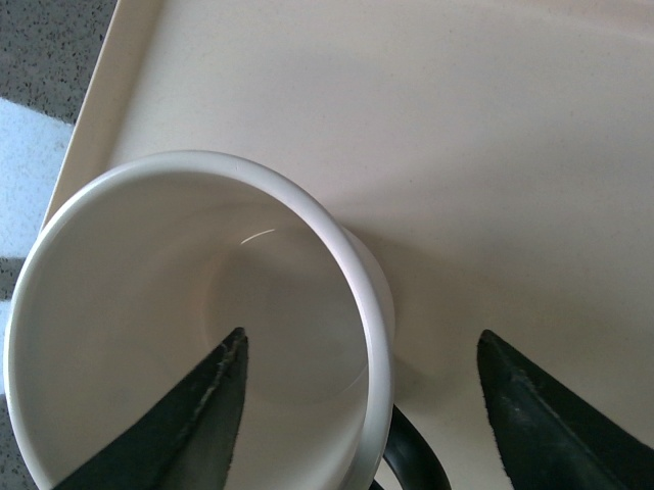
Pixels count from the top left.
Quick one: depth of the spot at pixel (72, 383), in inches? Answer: That's 4.3 in.
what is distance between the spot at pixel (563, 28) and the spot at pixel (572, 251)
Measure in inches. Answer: About 3.4 in apart.
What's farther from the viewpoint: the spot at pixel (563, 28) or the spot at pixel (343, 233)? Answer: That's the spot at pixel (563, 28).
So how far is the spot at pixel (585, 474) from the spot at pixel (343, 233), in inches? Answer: 2.2 in
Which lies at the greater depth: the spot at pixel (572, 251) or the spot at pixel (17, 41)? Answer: It would be the spot at pixel (17, 41).
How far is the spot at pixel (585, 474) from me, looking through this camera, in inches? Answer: It's roughly 2.5 in from the lens.
